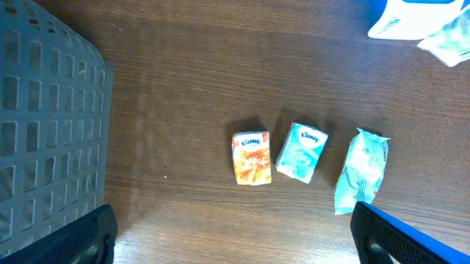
> Relative to the gripper's current aim, how far over and up or down is the white barcode scanner? Use millimetres.
Right 219 millimetres, then up 70 millimetres
> I need the approach-axis distance from the fingertips to the white barcode scanner. Use millimetres.
267 millimetres
